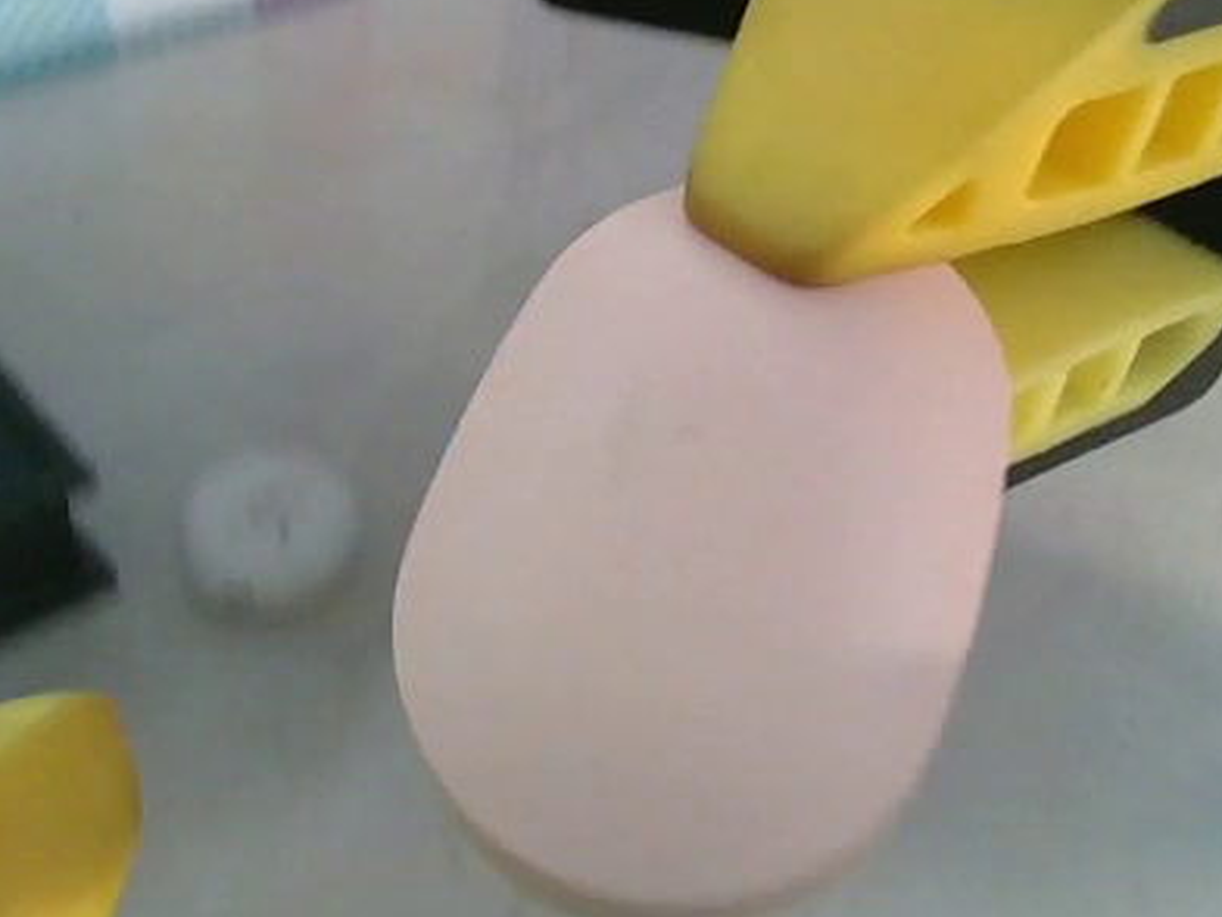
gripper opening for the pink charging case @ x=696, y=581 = 1.6 in.
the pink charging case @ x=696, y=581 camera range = 3.2 in.
